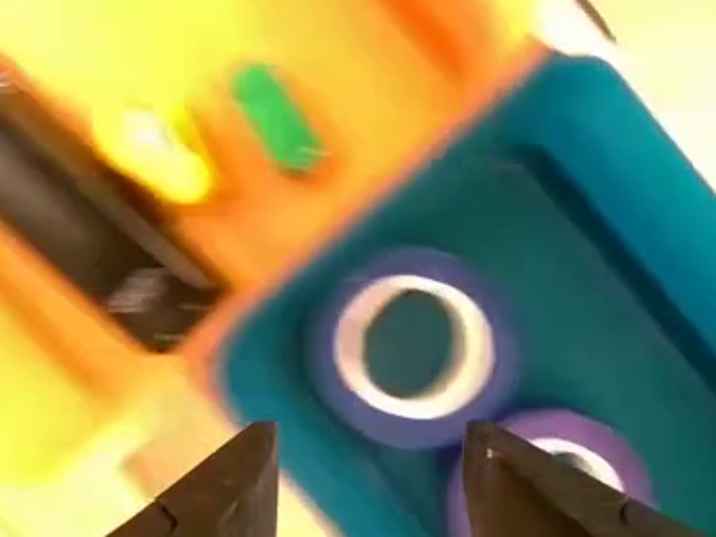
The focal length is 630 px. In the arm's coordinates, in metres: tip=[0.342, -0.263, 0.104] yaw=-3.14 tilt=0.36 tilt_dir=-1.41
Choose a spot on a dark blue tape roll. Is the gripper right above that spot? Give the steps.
Dark blue tape roll: at (412, 434)
Where the gripper would land: (365, 393)
Gap right in the image ≈ 0.015 m
Gap up in the image ≈ -0.013 m
Image right, in the arm's axes = (cos(yaw), sin(yaw)) = (cos(-3.14), sin(-3.14)) = (-1.000, -0.002)
Image up, in the arm's axes = (-sin(yaw), cos(yaw)) = (0.002, -1.000)
Move = gap right · image right + gap up · image up = 0.015 · (-1.000, -0.002) + (-0.013) · (0.002, -1.000) = (-0.015, 0.013) m
Goal = tip + move = (0.342, -0.263) + (-0.015, 0.013) = (0.327, -0.250) m
Length of the move = √((-0.015)² + 0.013²) = 0.01985 m
Lined up (within 0.02 m)? 0.01985 < 0.02, so yes
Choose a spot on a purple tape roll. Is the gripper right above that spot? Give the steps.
Purple tape roll: at (559, 430)
Where the gripper would land: (365, 393)
Gap right in the image ≈ 0.062 m
Gap up in the image ≈ -0.011 m
Image right, in the arm's axes = (cos(yaw), sin(yaw)) = (cos(-3.14), sin(-3.14)) = (-1.000, -0.002)
Image up, in the arm's axes = (-sin(yaw), cos(yaw)) = (0.002, -1.000)
Move = gap right · image right + gap up · image up = 0.062 · (-1.000, -0.002) + (-0.011) · (0.002, -1.000) = (-0.062, 0.011) m
Goal = tip + move = (0.342, -0.263) + (-0.062, 0.011) = (0.280, -0.252) m
Length of the move = √((-0.062)² + 0.011²) = 0.063 m
Lined up (within 0.02 m)? 0.063 ≥ 0.02, so no
